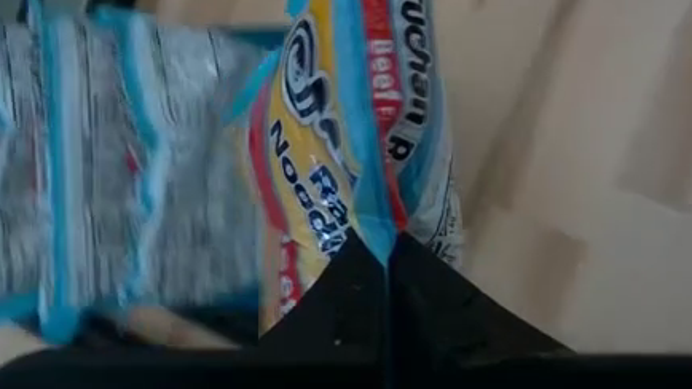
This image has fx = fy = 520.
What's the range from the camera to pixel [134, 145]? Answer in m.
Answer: About 0.206 m from the camera.
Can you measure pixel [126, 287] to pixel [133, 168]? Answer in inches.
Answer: Somewhere around 2.0 in.
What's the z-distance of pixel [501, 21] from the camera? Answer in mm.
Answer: Close to 256 mm.
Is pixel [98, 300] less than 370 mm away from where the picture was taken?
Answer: yes
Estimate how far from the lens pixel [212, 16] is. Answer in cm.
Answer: Maybe 29.8 cm.
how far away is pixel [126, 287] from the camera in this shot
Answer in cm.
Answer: 21.3 cm from the camera.
